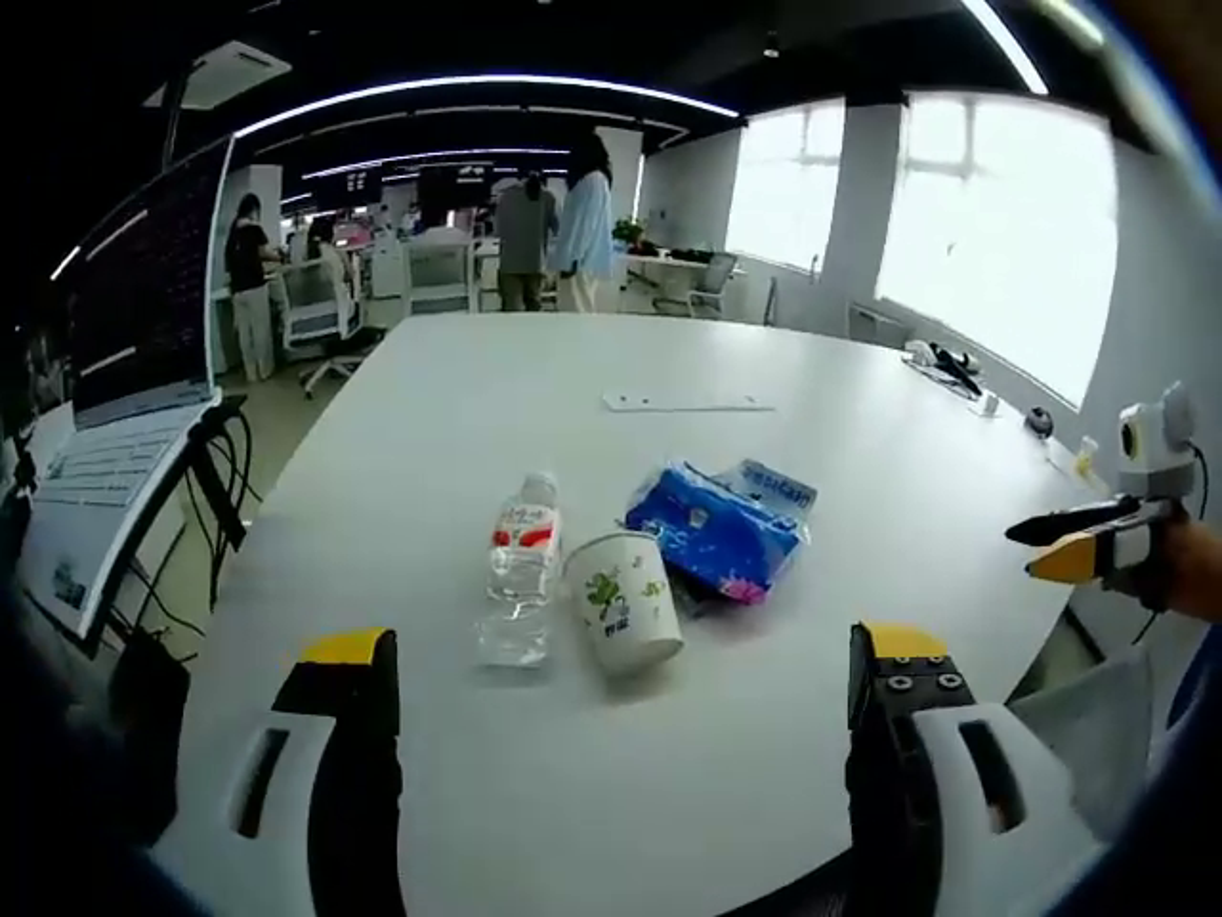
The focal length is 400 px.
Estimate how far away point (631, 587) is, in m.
0.246
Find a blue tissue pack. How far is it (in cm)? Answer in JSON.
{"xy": [732, 526], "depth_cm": 31.9}
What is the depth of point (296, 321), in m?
1.830
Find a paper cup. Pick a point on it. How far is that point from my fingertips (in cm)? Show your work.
Where the fingertips would meet: at (616, 610), depth ≈ 12.4 cm
Paper cup: at (613, 574), depth ≈ 25.2 cm
Forward = object depth − fingertip depth = 25.2 − 12.4 = 12.8 cm
Right of the fingertips ≈ -0.4 cm
Down from the fingertips ≈ 2.6 cm
Distance = √(forward² + right² + down²) = √(12.8² + (-0.4)² + 2.6²) = 13.1 cm
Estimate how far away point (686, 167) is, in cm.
496.2
